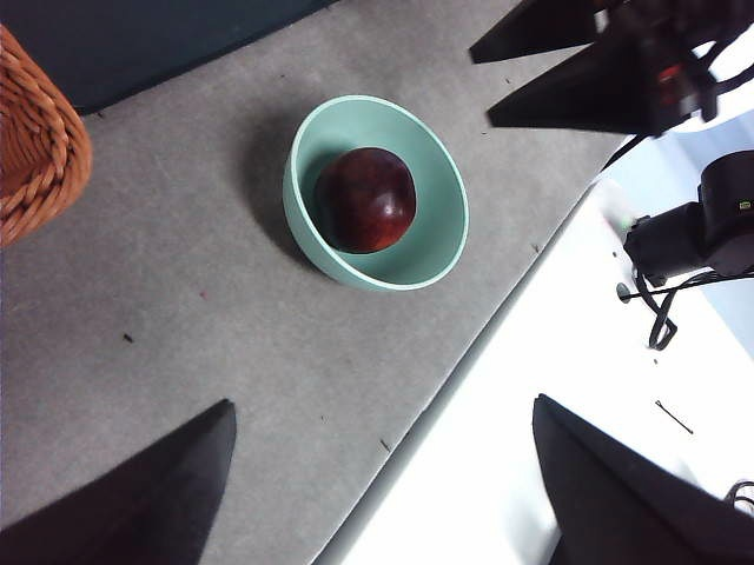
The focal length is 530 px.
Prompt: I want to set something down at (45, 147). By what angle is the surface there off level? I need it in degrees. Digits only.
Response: 55

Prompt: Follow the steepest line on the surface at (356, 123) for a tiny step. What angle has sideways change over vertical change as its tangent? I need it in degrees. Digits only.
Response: 12

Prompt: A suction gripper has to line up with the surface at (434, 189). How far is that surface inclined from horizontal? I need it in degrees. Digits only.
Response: 73

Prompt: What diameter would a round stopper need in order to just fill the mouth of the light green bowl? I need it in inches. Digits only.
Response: 4.6

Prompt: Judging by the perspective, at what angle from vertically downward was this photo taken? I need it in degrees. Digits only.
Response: 35

